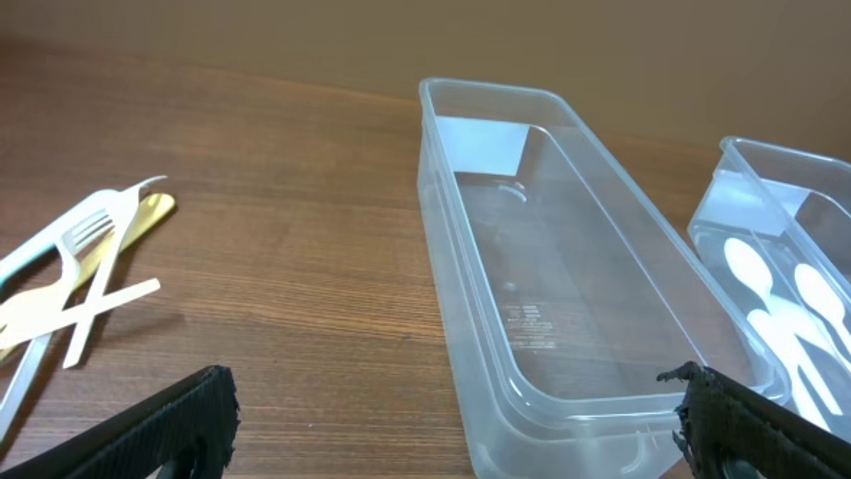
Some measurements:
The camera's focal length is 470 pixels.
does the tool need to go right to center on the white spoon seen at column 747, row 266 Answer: yep
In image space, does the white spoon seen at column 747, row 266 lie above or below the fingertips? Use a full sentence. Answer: The white spoon seen at column 747, row 266 appears above the fingertips in the picture.
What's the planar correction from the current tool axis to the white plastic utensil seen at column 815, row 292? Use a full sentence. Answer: It's 30.3 centimetres to the right and 15.5 centimetres down in the gripper's frame.
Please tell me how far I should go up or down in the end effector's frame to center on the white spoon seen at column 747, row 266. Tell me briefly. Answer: Move 15.0 centimetres down.
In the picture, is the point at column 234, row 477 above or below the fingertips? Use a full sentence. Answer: In the picture, the point at column 234, row 477 is below the fingertips.
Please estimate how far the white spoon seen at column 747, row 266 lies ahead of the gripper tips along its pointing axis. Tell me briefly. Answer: Still 29.5 centimetres.
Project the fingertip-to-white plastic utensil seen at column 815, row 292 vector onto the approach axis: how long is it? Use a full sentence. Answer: The white plastic utensil seen at column 815, row 292 is 26.0 centimetres ahead.
